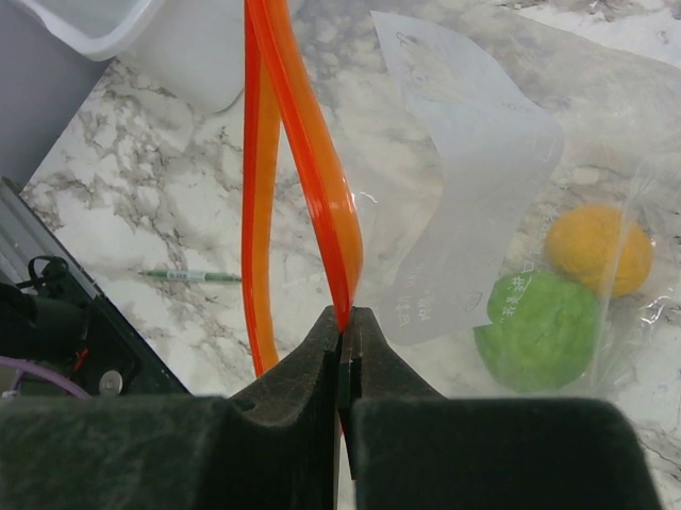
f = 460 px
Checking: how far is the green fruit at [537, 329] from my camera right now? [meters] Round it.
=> About 0.28 m.
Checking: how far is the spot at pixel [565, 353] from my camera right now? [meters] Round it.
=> About 0.28 m.
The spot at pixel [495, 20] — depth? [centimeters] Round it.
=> About 39 cm.
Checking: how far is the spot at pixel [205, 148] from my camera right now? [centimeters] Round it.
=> About 50 cm.
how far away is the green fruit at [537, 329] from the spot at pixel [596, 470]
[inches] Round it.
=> About 11 in.
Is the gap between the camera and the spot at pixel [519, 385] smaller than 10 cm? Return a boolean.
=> False
